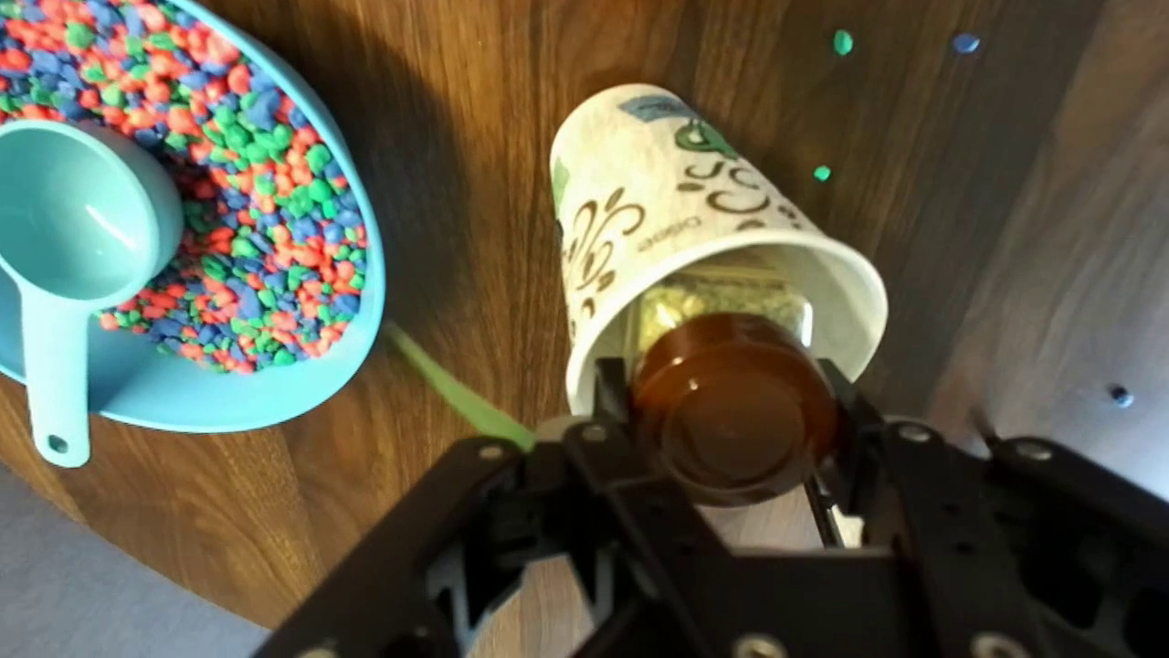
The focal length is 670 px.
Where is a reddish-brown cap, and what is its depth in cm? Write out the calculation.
Location: (731, 412)
Edges: (660, 337), (803, 480)
Apparent span = sqrt((803 - 660)^2 + (480 - 337)^2) = 202 px
Real span: about 4.3 cm
Distance from the camera = focal length * real span / apparent span = 670 * 4.3 / 202 = 14.3 cm
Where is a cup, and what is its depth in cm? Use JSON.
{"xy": [638, 174], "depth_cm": 18.3}
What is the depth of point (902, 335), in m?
0.323
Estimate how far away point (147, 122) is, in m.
0.221
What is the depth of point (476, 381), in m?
0.341
